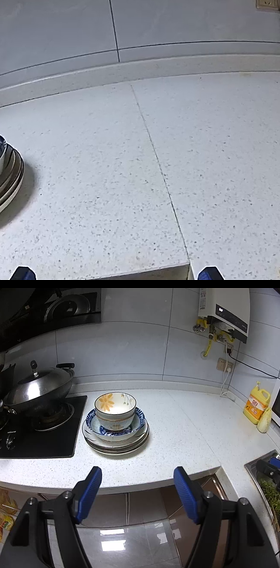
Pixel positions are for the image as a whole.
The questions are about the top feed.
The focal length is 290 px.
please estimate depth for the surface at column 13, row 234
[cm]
approx. 34.4 cm

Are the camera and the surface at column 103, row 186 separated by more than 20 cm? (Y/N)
Y

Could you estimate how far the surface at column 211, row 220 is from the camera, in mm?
approx. 342 mm

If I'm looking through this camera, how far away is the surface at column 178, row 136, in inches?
approx. 20.0 in

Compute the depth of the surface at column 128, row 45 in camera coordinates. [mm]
approx. 711 mm

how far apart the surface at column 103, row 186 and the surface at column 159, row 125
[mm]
approx. 181 mm

